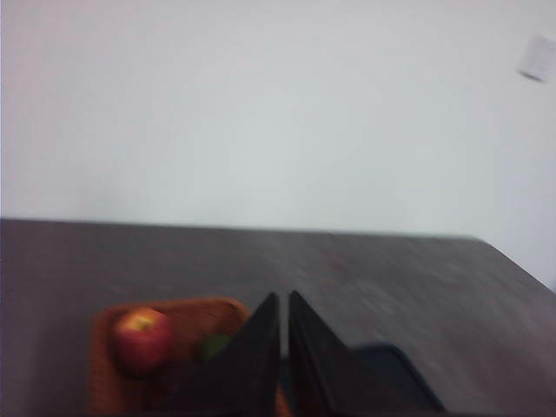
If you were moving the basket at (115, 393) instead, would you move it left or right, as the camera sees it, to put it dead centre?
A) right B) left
A

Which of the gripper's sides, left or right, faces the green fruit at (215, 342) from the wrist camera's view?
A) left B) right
A

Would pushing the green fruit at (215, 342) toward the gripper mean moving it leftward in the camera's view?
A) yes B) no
B

